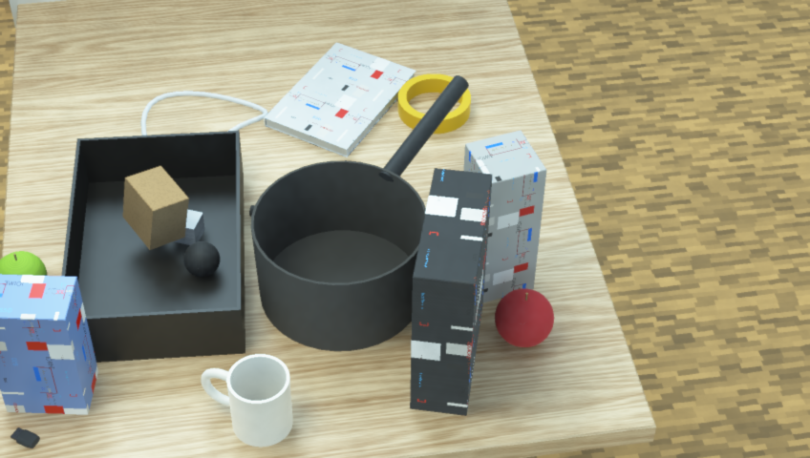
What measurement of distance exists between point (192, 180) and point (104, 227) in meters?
0.131

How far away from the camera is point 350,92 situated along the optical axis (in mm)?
1906

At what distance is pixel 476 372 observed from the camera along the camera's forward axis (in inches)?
62.34

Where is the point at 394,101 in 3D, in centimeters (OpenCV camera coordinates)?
(-1.4, -17.3, 191.4)

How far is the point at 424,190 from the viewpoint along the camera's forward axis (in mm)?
1793

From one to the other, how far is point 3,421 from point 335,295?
1.266ft

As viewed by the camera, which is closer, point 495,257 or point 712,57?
point 495,257

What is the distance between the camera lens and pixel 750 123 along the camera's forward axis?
3.046 m

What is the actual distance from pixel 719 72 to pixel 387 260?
5.543 feet

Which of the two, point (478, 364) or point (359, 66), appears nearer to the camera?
point (478, 364)

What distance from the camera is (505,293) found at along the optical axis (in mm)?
1660

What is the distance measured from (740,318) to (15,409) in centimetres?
153.7

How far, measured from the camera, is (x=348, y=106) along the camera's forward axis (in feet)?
6.184

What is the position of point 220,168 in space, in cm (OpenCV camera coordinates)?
(-23.5, -7.7, 179.4)

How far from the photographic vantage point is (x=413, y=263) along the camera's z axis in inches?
61.45

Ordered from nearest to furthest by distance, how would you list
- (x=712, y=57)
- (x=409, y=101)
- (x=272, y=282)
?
(x=272, y=282), (x=409, y=101), (x=712, y=57)

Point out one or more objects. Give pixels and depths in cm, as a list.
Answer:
- book [339, 99]: 189.5 cm

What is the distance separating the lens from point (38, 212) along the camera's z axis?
1.757 meters
